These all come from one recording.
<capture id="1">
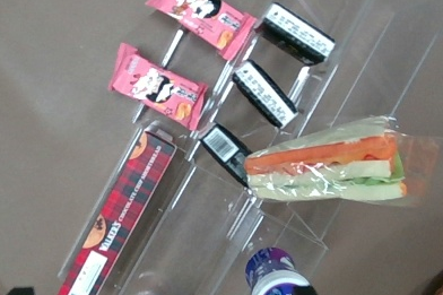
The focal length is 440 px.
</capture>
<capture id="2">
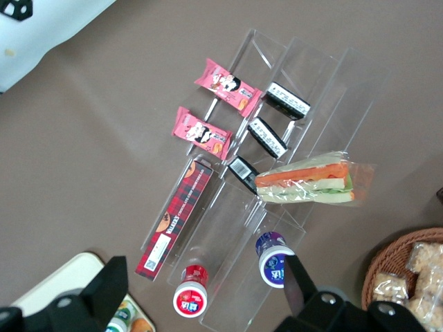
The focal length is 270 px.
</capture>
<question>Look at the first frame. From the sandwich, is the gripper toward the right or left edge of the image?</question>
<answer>left</answer>
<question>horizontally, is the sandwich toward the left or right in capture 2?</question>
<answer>right</answer>
